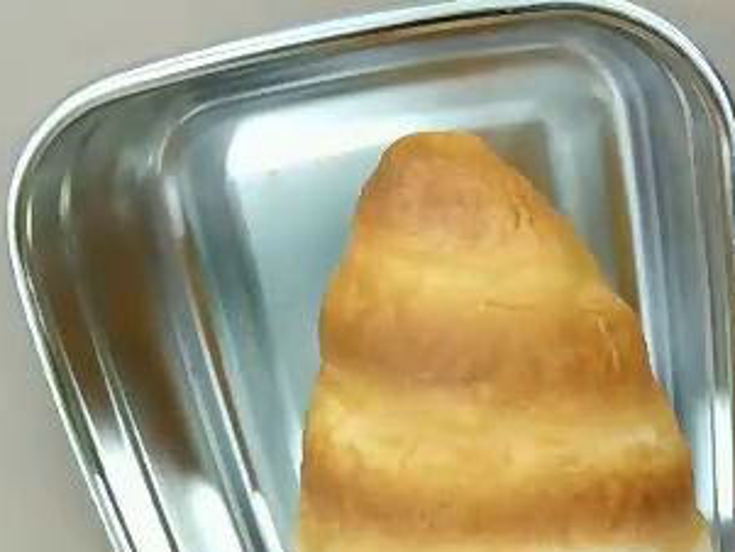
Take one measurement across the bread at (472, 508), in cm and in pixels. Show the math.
Physical size ≈ 5.8 cm
Edge pixels: (301, 489), (706, 534)
Apparent size = sqrt((706 - 301)^2 + (534 - 489)^2) = 407 px
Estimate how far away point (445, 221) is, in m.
0.114
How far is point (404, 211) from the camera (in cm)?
11.6
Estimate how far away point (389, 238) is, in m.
0.115
